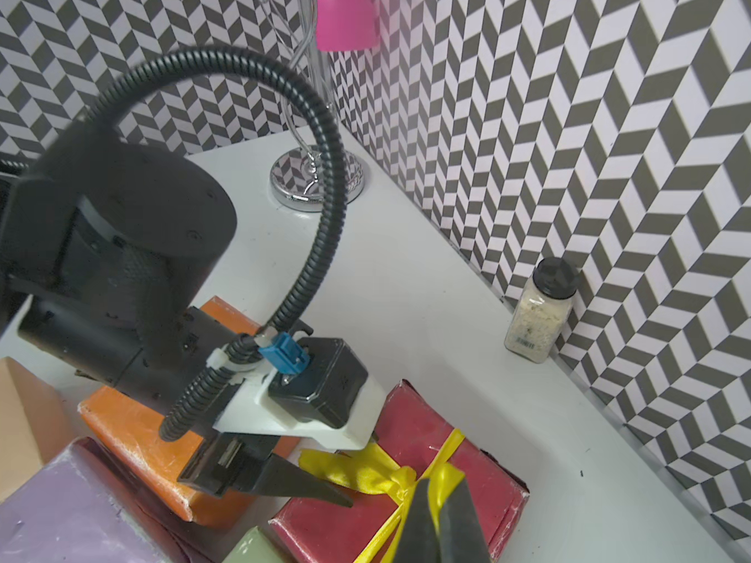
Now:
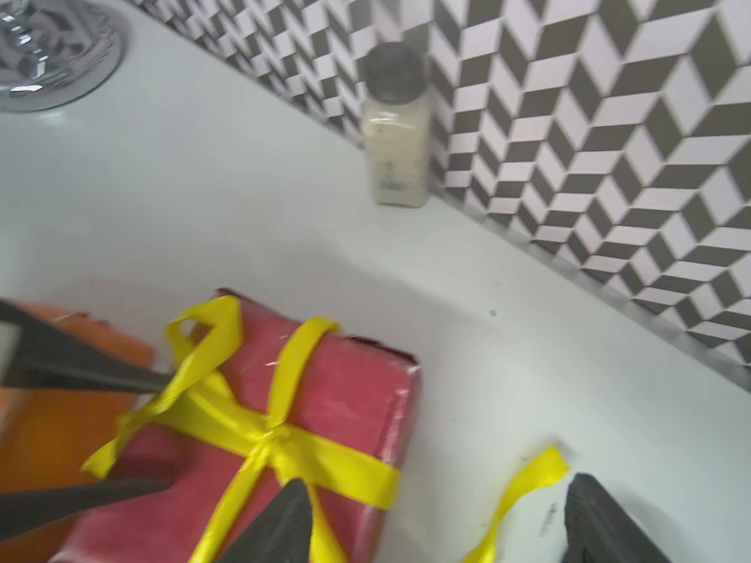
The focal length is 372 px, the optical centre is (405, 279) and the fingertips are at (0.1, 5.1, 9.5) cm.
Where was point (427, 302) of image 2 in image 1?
[528, 442]
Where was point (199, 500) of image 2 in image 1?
[364, 523]
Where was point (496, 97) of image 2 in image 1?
[623, 313]
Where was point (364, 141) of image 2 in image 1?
[514, 304]
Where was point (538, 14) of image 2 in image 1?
[672, 282]
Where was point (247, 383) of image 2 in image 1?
[409, 454]
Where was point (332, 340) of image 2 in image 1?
[470, 448]
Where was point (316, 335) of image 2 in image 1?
[460, 439]
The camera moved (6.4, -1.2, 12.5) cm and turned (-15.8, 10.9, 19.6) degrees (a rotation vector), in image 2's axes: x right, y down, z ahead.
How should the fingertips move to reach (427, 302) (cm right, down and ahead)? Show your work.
In image 1: (528, 442)
Lens distortion: small, but non-square pixels can throw off triangulation
Estimated depth: about 32.5 cm
Right of the camera: about 1.9 cm
Down from the camera: about 1.8 cm
Offset = (right, down, depth) - fingertips = (1.9, 1.8, 32.5) - (0.1, 5.1, 9.5) = (1.8, -3.3, 23.0) cm
Between the fingers? no
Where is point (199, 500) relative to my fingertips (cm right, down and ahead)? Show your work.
In image 1: (364, 523)
Lens distortion: small
With the camera's turn undone = (364, 523) rotated by (15.8, -10.9, -19.6) degrees = (361, 411)
Shift in x = 361 - 199 = 162 px
Pixels from centre = 361 - 405 = -44 px
Depth = (focal length * move right - pixels from centre * move ahead) / shift = (372 * 6.4 - (-44) * 12.5) / 162 = (2380.8 - (-550)) / 162 = 2930.8 / 162 = 18.1 cm
Right of the camera: about -10.1 cm
Down from the camera: about 10.0 cm
Offset = (right, down, depth) - fingertips = (-10.1, 10.0, 18.1) - (0.1, 5.1, 9.5) = (-10.2, 4.9, 8.6) cm
Between the fingers? no
